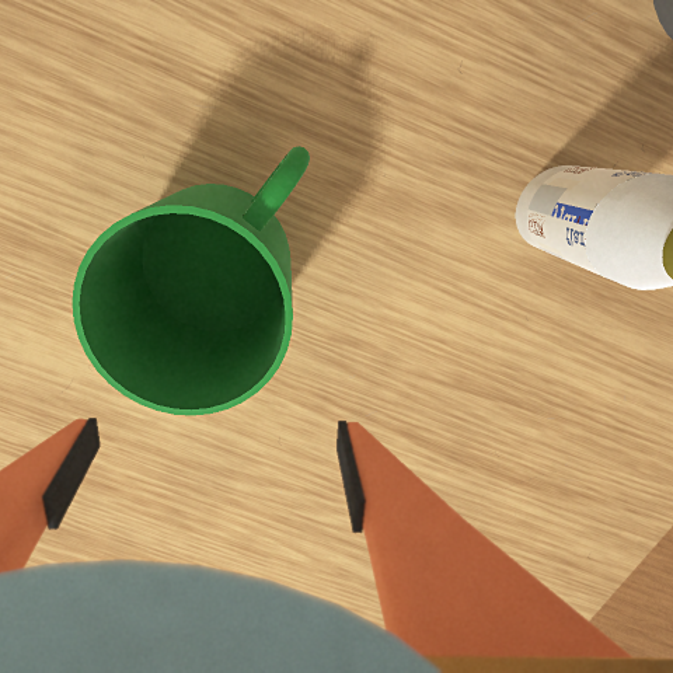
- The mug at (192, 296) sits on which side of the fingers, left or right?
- left
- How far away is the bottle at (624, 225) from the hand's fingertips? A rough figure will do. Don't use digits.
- one hundred ninety millimetres
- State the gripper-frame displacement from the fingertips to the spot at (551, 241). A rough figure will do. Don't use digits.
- one hundred fifty millimetres right / one millimetre up / one hundred sixty-seven millimetres forward
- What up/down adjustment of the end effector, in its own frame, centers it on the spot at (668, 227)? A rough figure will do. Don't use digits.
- twenty-one millimetres up
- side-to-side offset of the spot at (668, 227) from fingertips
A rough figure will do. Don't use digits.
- one hundred fifty-six millimetres right
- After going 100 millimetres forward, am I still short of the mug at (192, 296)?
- yes
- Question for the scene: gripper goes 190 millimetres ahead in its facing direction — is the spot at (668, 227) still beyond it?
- no
